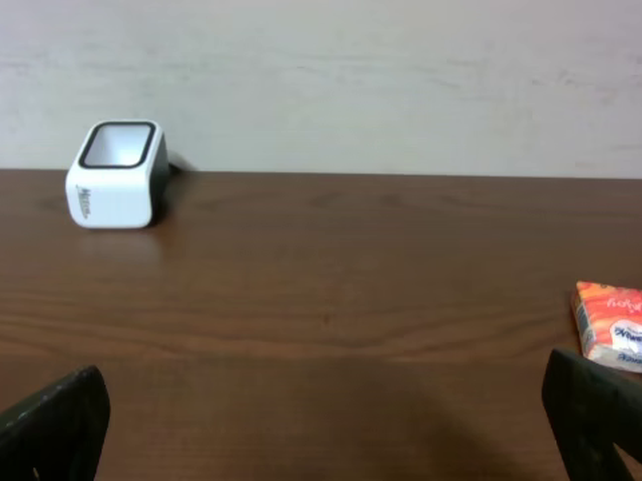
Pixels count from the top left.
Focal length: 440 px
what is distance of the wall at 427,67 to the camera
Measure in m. approx. 0.544 meters
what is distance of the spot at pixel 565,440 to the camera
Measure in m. approx. 0.088 meters
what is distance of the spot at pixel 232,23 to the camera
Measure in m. approx. 0.512 meters
